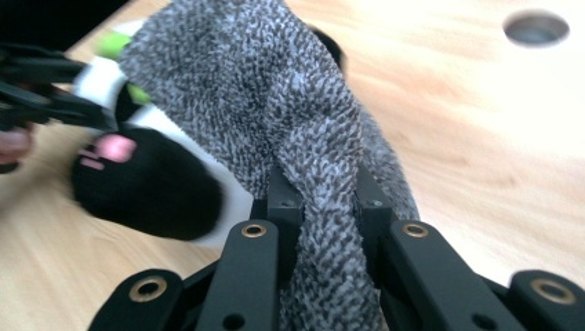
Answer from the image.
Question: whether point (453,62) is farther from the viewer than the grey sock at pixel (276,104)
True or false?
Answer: True.

